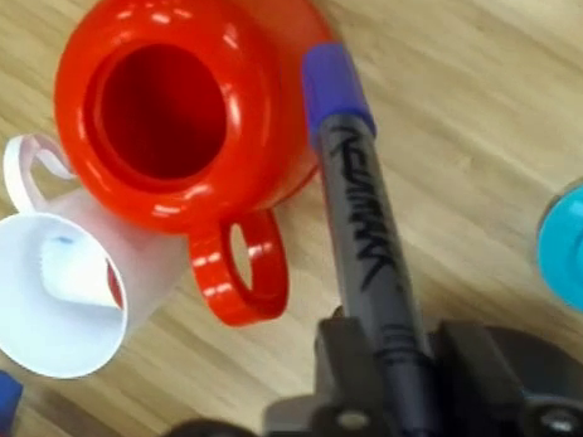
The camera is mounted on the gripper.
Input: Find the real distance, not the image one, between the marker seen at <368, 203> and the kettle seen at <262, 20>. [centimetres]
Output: About 15.3 centimetres, straight-line.
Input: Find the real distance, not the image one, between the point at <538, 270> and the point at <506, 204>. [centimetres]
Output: About 3.2 centimetres, straight-line.
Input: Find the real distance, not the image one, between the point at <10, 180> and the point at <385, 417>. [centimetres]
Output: About 28.4 centimetres, straight-line.
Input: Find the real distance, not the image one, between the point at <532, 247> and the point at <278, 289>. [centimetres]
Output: About 11.4 centimetres, straight-line.
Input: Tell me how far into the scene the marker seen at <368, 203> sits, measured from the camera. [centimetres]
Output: Roughly 19.7 centimetres.
